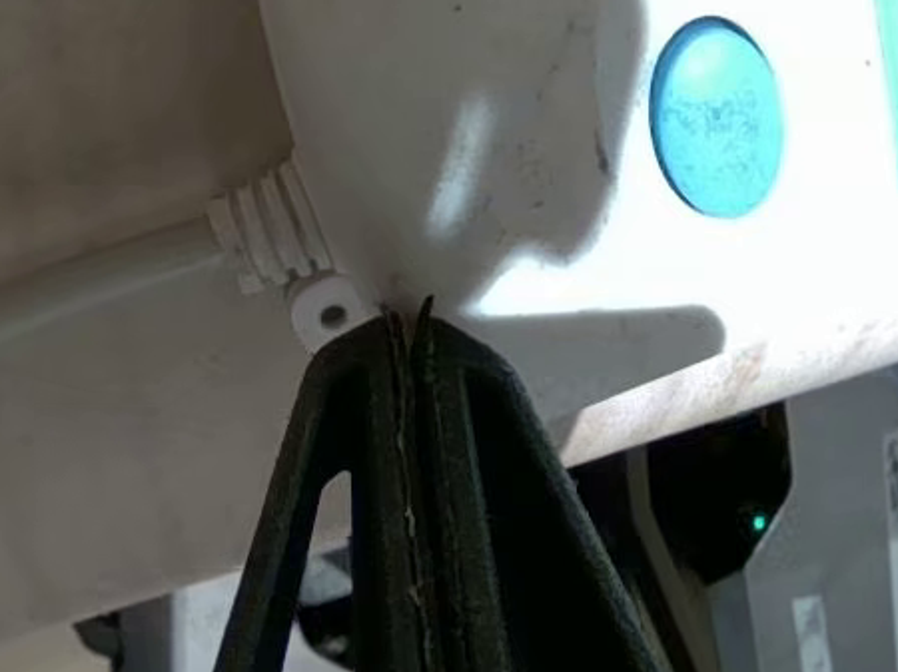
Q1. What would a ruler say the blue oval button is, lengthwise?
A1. approximately 0.019 m

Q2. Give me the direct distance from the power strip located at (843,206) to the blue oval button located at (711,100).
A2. approximately 0.019 m

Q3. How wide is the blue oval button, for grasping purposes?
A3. approximately 0.013 m

